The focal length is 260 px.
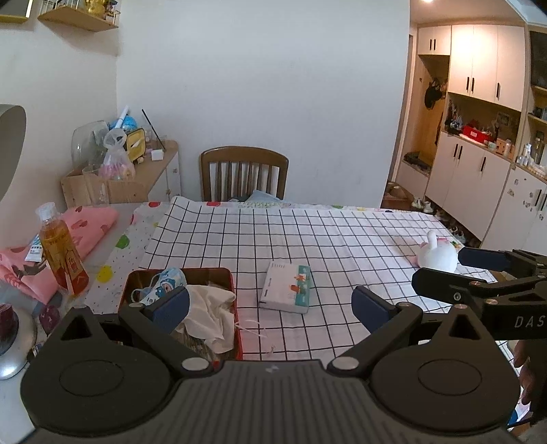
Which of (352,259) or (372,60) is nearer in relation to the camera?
(352,259)

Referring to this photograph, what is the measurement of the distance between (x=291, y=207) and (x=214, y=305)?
492 mm

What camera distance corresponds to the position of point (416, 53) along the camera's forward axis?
2233 millimetres

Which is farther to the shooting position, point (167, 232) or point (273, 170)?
point (273, 170)

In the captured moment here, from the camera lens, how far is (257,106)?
1.206 m

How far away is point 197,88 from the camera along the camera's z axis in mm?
1111

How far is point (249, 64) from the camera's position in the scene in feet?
3.558

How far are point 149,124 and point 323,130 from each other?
3.052 ft

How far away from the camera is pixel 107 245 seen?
1.762 ft

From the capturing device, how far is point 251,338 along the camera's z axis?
1.235 ft

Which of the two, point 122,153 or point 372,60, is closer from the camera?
point 122,153

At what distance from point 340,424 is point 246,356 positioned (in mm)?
348

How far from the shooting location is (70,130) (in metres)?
0.686

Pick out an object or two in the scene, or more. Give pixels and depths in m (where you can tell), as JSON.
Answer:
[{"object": "folded pink cloth", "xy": [89, 225], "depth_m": 0.567}, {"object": "small tissue pack", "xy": [287, 287], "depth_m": 0.454}, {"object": "crumpled white cloth", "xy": [212, 307], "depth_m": 0.323}, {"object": "wooden chair", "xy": [244, 174], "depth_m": 1.329}, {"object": "blue patterned face mask", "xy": [164, 283], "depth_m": 0.332}, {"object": "red tin", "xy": [233, 280]}]

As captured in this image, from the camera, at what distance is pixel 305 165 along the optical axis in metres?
1.415

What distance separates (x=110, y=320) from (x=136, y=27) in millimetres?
1453

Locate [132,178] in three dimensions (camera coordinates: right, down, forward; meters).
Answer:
(-0.502, -0.180, 0.821)

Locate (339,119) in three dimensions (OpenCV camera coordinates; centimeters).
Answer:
(38.2, -60.4, 129.4)
